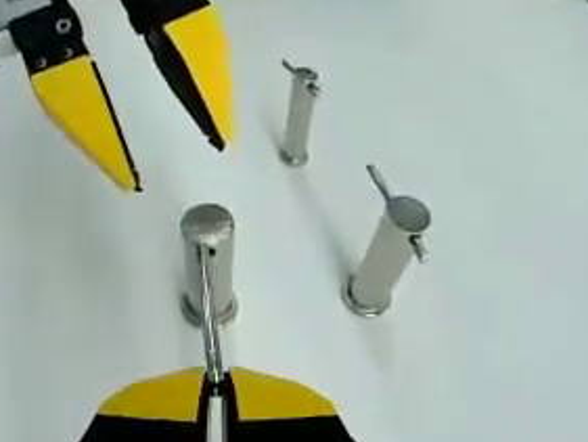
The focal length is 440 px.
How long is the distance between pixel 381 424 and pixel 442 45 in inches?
15.47

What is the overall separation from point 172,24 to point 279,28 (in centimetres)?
30.4

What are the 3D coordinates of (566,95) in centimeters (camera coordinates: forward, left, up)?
(41.4, -31.2, 12.5)

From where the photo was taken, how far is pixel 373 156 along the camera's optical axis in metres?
0.30

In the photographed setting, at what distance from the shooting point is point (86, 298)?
7.80 inches

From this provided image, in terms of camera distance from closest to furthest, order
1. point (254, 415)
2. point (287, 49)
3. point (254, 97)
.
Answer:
point (254, 415)
point (254, 97)
point (287, 49)

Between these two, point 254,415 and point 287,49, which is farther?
point 287,49

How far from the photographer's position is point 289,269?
0.23 meters

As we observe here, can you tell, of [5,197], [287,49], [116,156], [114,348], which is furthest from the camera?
[287,49]

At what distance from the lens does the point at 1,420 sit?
149mm

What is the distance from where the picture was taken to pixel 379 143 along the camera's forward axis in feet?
1.01

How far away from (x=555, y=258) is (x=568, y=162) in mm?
120

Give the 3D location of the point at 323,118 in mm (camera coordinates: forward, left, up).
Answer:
(317, -23, 74)

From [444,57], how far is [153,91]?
0.29 meters

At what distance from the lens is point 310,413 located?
0.307 ft

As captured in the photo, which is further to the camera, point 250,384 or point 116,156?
point 116,156

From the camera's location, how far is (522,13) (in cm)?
57.9

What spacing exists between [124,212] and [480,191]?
0.758 ft

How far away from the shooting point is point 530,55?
1.534 ft

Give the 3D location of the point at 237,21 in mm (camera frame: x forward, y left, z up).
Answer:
(411, 51, 199)

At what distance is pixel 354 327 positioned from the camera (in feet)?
0.69

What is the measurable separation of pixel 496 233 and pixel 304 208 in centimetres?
12.7

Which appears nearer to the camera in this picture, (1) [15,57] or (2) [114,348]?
(2) [114,348]
